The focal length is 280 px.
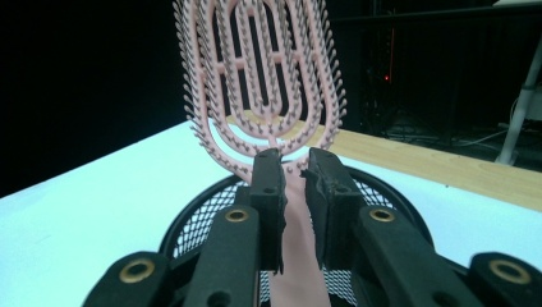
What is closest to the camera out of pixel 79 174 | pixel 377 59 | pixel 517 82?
pixel 79 174

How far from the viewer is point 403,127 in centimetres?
178.1

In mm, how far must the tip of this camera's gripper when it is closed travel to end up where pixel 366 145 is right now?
281

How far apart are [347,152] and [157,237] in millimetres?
235

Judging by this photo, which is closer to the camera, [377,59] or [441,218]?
[441,218]

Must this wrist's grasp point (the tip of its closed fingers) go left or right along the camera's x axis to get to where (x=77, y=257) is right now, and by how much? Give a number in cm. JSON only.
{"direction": "left", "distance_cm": 17.2}

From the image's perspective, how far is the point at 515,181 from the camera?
0.897ft

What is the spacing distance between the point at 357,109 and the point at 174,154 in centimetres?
135.2

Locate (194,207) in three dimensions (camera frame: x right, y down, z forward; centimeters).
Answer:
(-2.6, 1.9, 9.5)

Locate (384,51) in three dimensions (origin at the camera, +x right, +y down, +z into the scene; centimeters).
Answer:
(68.5, -61.1, 166.7)

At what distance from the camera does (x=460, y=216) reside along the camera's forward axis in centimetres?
22.0

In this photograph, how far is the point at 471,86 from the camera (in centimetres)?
136.9

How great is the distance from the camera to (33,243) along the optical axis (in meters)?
0.255

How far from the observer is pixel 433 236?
0.682 feet

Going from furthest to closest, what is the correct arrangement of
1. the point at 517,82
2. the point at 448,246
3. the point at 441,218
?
the point at 517,82, the point at 441,218, the point at 448,246

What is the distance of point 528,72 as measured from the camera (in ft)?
3.740

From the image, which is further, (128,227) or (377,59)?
(377,59)

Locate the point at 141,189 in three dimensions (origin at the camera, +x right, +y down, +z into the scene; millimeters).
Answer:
(-146, 42, 314)

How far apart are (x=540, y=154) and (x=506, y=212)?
1.630m

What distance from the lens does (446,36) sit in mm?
1271

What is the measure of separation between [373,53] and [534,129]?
0.909 metres

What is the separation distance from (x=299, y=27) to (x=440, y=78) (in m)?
1.550

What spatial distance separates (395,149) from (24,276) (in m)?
0.394

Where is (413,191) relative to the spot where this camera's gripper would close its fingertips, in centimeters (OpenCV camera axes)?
(12.2, 2.8, 14.0)

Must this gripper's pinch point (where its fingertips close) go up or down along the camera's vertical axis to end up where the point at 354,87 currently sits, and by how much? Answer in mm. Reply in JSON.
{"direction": "up", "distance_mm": 368}

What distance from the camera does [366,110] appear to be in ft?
5.384

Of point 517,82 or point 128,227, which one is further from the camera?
point 517,82
